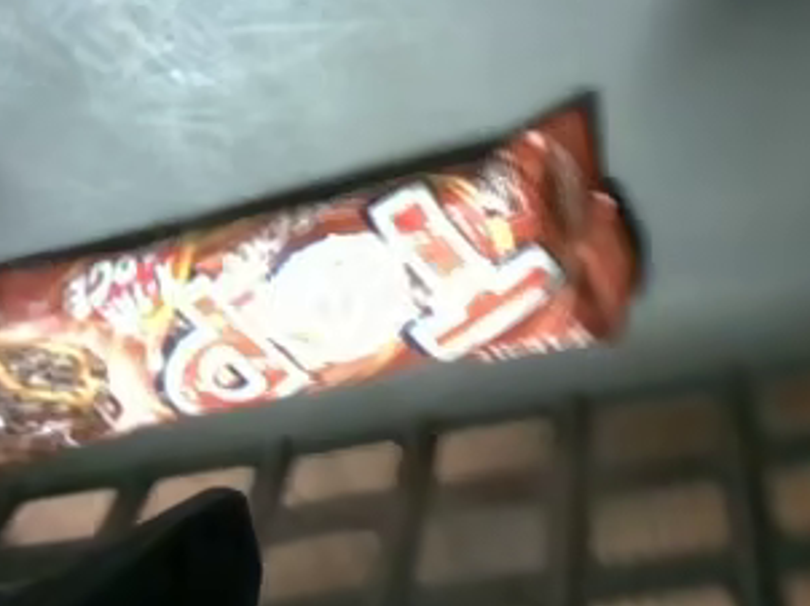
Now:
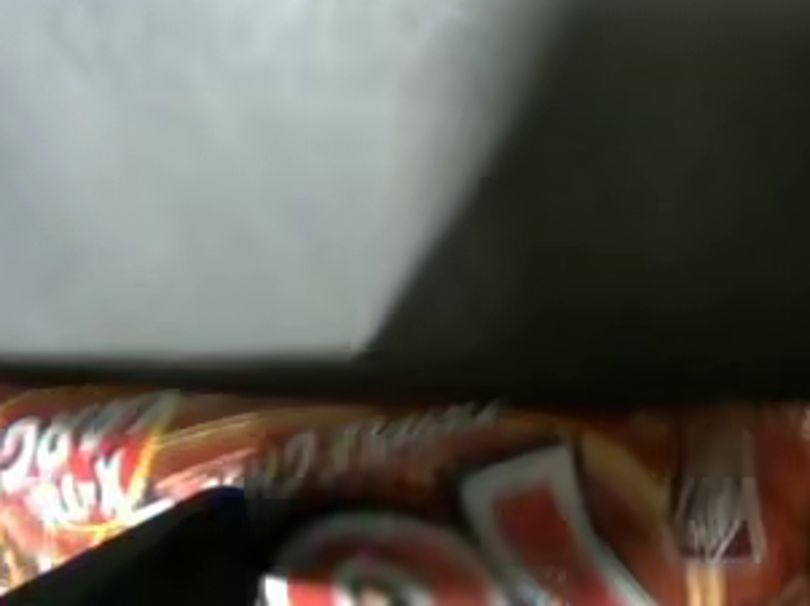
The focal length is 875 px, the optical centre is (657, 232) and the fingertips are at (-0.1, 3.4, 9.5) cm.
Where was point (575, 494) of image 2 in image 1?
[430, 199]
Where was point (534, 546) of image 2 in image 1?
[414, 234]
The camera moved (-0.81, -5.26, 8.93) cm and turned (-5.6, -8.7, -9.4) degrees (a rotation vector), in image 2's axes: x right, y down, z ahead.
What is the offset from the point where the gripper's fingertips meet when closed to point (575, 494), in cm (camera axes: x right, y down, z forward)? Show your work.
Match in image 1: (430, 199)
Lens distortion: small
With the camera's turn undone = (430, 199) rotated by (5.6, 8.7, 9.4) degrees = (581, 90)
Shift in y = 90 - 494 = -404 px
Pixels from centre = 90 - 232 = -142 px
Depth = (focal length * move down - pixels from centre * move ahead) / shift = (875 * (-5.26) - (-142) * 8.93) / (-404) = (-4602.5 - (-1268.06)) / (-404) = -3334.44 / (-404) = 8.3 cm
Right of the camera = (x - centre x) * depth / focal length = (575 - 657) * 8.3 / 875 = -0.8 cm
Down from the camera = (y - centre y) * depth / focal length = (494 - 232) * 8.3 / 875 = 2.5 cm
From the fingertips = (right, down, depth) - fingertips = (-0.8, 2.5, 8.3) - (-0.1, 3.4, 9.5) = (-0.7, -0.9, -1.2) cm
Would the fingertips close on that exact spot? maybe
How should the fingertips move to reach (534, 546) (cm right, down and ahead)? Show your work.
Match in image 1: (414, 234)
Lens distortion: small
With the camera's turn undone = (414, 234) rotated by (5.6, 8.7, 9.4) degrees = (561, 121)
Shift in y = 121 - 546 = -425 px
Pixels from centre = 121 - 232 = -111 px
Depth = (focal length * move down - pixels from centre * move ahead) / shift = (875 * (-5.26) - (-111) * 8.93) / (-425) = (-4602.5 - (-991.23)) / (-425) = -3611.27 / (-425) = 8.5 cm
Right of the camera = (x - centre x) * depth / focal length = (534 - 657) * 8.5 / 875 = -1.2 cm
Down from the camera = (y - centre y) * depth / focal length = (546 - 232) * 8.5 / 875 = 3.1 cm
From the fingertips = (right, down, depth) - fingertips = (-1.2, 3.1, 8.5) - (-0.1, 3.4, 9.5) = (-1.1, -0.3, -1.0) cm
Would the fingertips close on that exact spot? yes
